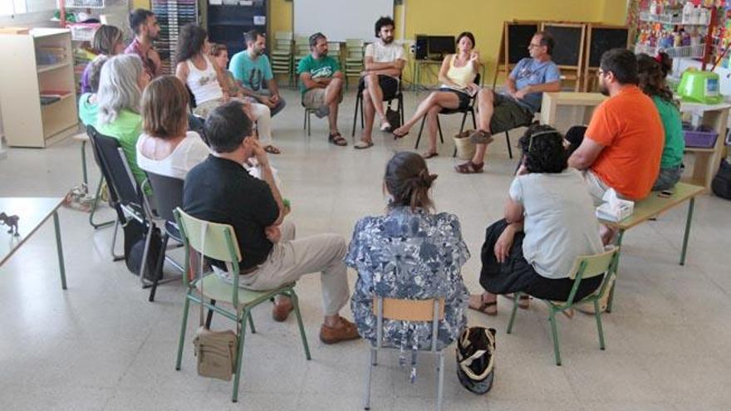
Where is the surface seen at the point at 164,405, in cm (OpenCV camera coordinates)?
(-72, 71, 244)

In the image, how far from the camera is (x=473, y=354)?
2.56 metres

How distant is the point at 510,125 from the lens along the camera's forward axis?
224 inches

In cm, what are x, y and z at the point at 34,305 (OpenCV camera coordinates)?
(-151, 45, 313)

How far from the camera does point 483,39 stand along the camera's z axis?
939cm

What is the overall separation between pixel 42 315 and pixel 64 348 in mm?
345

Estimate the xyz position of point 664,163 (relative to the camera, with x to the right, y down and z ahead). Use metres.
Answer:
(1.61, -0.23, 3.69)

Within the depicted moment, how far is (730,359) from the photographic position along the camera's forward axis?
287 cm

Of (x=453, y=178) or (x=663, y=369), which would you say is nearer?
(x=663, y=369)

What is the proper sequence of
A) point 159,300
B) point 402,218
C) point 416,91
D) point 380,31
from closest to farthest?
point 402,218
point 159,300
point 380,31
point 416,91

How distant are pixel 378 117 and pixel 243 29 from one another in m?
2.90

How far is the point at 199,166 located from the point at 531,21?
24.6ft

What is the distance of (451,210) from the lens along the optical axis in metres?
4.56

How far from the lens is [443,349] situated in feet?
7.77

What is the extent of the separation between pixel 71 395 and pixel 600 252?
2.05 metres

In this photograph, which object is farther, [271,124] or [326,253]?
[271,124]

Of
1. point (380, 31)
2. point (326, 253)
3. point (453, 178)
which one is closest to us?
point (326, 253)

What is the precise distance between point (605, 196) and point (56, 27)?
20.1ft

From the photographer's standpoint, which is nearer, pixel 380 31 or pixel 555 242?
pixel 555 242

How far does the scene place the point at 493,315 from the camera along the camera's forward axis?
316cm

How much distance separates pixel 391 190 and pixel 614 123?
1522 millimetres

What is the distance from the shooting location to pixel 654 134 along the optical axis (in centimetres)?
335

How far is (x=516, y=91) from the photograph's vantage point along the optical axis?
5848 mm
